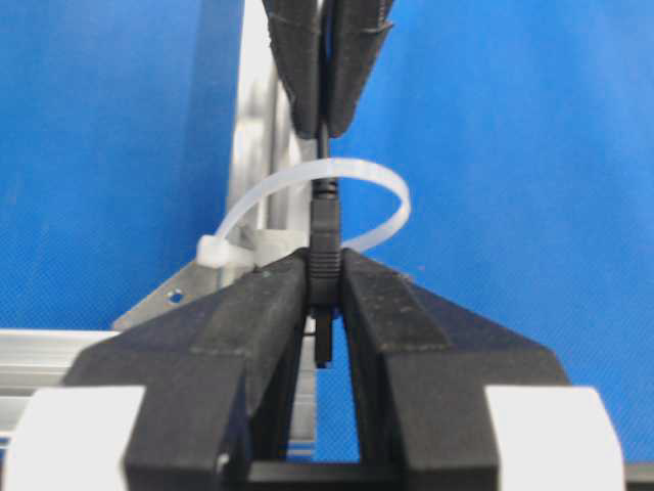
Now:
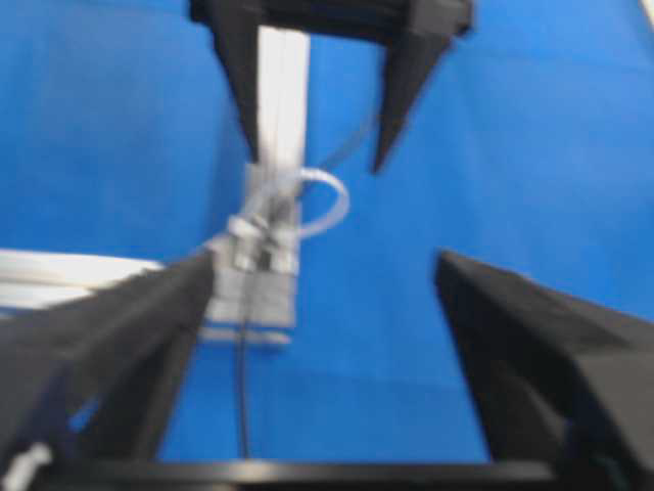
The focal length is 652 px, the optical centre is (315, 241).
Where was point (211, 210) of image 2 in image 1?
[182, 197]
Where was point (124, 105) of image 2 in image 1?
[43, 26]
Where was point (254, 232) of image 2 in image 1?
[244, 258]
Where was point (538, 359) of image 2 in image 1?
on the gripper
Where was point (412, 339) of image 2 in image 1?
hidden
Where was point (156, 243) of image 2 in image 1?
[91, 266]
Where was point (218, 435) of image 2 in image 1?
out of view
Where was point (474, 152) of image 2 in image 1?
[614, 61]
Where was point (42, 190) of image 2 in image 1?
out of view
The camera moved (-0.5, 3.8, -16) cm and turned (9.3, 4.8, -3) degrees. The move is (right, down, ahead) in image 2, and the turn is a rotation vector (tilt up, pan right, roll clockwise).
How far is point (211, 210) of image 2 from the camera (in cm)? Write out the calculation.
Match in image 1: (182, 197)
Lens distortion: small
Corrected for the turn = (182, 197) rotated by (-9.3, -4.8, 3) degrees = (123, 295)
Parallax in x = 123 - 211 = -88 px
Pixels from centre = 123 - 315 = -192 px
Depth = (focal length * move right - pixels from centre * move ahead) / parallax = (652 * (-0.5) - (-192) * (-16)) / (-88) = (-326 - 3072) / (-88) = -3398 / (-88) = 38.6 cm
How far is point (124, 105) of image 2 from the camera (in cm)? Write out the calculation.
Match in image 1: (43, 26)
Lens distortion: small
Corrected for the turn = (43, 26) rotated by (-9.3, -4.8, 3) degrees = (-2, 117)
Parallax in x = -2 - 124 = -126 px
Pixels from centre = -2 - 315 = -317 px
Depth = (focal length * move right - pixels from centre * move ahead) / parallax = (652 * (-0.5) - (-317) * (-16)) / (-126) = (-326 - 5072) / (-126) = -5398 / (-126) = 42.8 cm
